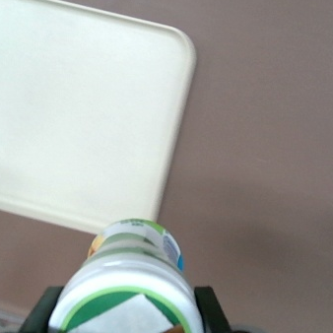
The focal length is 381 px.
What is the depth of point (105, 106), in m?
0.464
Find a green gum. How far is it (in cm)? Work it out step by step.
Pixel: (128, 326)
Endpoints: (52, 311), (198, 311)
Size in the image = 198 − 52 = 146 px
Actual size ≈ 4.8 cm
Distance = focal length × actual size ÷ size in the image = 381 × 4.8 ÷ 146 = 12.5 cm
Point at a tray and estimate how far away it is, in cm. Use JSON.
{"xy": [23, 99], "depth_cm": 46.9}
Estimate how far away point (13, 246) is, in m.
0.516
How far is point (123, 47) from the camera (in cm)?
44.7
